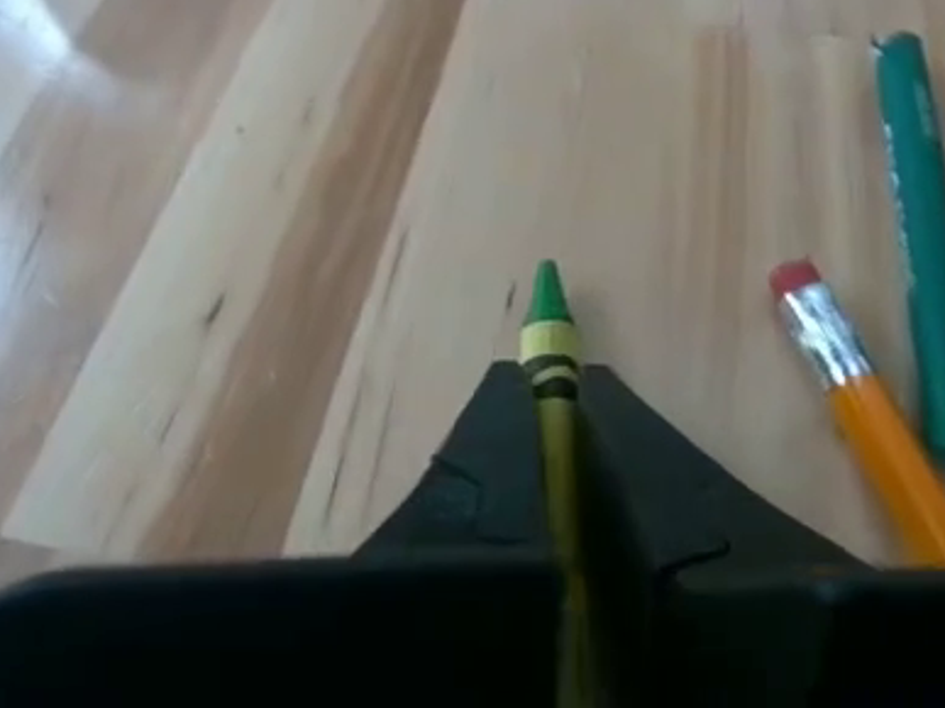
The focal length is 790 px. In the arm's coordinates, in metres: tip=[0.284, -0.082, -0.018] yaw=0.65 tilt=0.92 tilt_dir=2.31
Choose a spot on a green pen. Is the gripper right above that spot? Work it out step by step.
Green pen: at (931, 245)
Spot straight below the gripper: (571, 412)
Error right in the image ≈ 0.046 m
Error up in the image ≈ 0.013 m
Image right, in the arm's axes = (cos(yaw), sin(yaw)) = (cos(0.65), sin(0.65)) = (0.796, 0.605)
Image up, in the arm's axes = (-sin(yaw), cos(yaw)) = (-0.605, 0.796)
Move = error right · image right + error up · image up = 0.046 · (0.796, 0.605) + 0.013 · (-0.605, 0.796) = (0.029, 0.038) m
Target = tip + move = (0.284, -0.082) + (0.029, 0.038) = (0.313, -0.044) m
Length of the move = √(0.029² + 0.038²) = 0.048 m
Lined up (within 0.02 m)? 0.048 ≥ 0.02, so no
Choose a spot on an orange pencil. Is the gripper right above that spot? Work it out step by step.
Orange pencil: at (865, 416)
Spot straight below the gripper: (571, 412)
Error right in the image ≈ 0.033 m
Error up in the image ≈ -0.008 m
Image right, in the arm's axes = (cos(yaw), sin(yaw)) = (cos(0.65), sin(0.65)) = (0.796, 0.605)
Image up, in the arm's axes = (-sin(yaw), cos(yaw)) = (-0.605, 0.796)
Move = error right · image right + error up · image up = 0.033 · (0.796, 0.605) + (-0.008) · (-0.605, 0.796) = (0.031, 0.014) m
Target = tip + move = (0.284, -0.082) + (0.031, 0.014) = (0.315, -0.068) m
Length of the move = √(0.031² + 0.014²) = 0.034 m
Lined up (within 0.02 m)? 0.034 ≥ 0.02, so no
